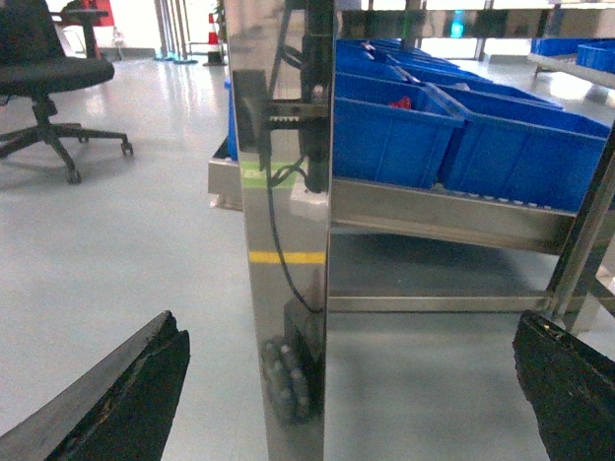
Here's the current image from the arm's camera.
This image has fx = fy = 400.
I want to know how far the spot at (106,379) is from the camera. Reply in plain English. The distance from the camera to the spot at (106,379) is 7.3 cm.
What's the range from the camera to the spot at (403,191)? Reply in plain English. The distance from the camera to the spot at (403,191) is 82.4 cm.
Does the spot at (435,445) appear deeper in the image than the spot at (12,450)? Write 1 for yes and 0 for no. 1
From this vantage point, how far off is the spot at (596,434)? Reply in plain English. The z-distance from the camera to the spot at (596,434) is 7.3 cm.
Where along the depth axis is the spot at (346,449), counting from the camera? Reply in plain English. The picture puts the spot at (346,449) at a depth of 66.4 cm.
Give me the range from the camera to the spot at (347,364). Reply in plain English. The spot at (347,364) sits 82.1 cm from the camera.
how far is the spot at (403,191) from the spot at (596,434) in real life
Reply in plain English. The spot at (403,191) lies at a distance from the spot at (596,434) of about 77.4 cm.
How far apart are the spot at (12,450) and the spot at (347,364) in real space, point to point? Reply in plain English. The distance separating the spot at (12,450) and the spot at (347,364) is roughly 81.1 cm.
